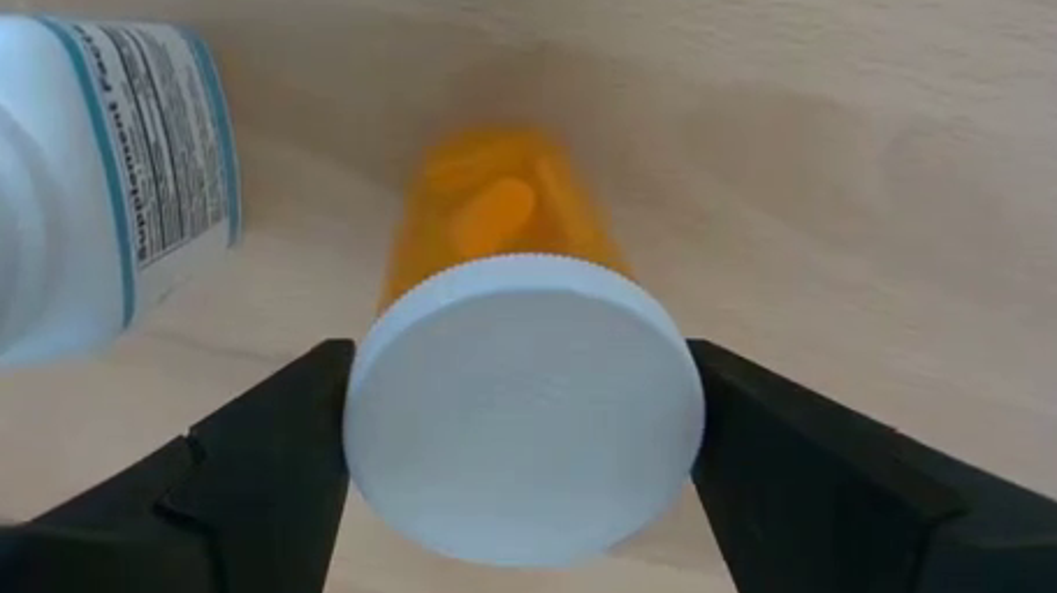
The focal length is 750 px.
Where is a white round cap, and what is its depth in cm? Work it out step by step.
Pixel: (529, 406)
Endpoints: (346, 410), (703, 410)
Span in the image = 703 - 346 = 357 px
Real span ≈ 4.3 cm
Distance = focal length * real span / span in the image = 750 * 4.3 / 357 = 9.0 cm
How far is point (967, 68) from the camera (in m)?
0.149
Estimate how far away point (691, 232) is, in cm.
16.1
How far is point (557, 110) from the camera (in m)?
0.156
